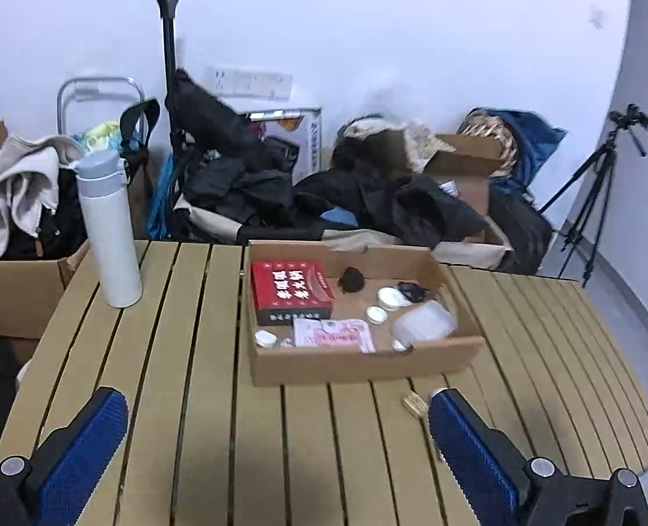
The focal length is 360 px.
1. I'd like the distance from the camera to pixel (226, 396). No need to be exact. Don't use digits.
thirty-eight centimetres
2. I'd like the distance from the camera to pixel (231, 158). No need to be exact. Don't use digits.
seventy-three centimetres
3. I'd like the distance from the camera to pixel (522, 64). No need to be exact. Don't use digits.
ninety-four centimetres
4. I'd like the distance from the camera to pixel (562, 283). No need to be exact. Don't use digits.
seventy-six centimetres
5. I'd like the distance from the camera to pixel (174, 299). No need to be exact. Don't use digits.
forty-nine centimetres
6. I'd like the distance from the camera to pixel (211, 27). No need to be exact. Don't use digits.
seventy-nine centimetres
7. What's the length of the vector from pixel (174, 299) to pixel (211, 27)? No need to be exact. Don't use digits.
seventy-seven centimetres
